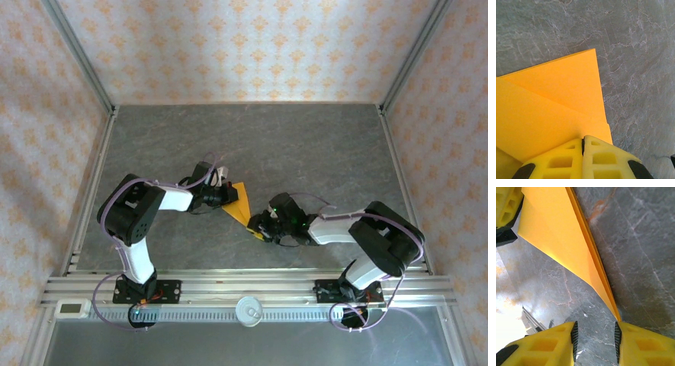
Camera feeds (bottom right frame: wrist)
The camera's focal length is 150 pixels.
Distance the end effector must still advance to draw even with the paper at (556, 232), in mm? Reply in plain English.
The approach depth from the fingertips to the paper at (556, 232) is about 40 mm.

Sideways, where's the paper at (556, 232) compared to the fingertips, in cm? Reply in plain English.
In the left-right direction, the paper at (556, 232) is displaced from the claw by 2.9 cm to the left.

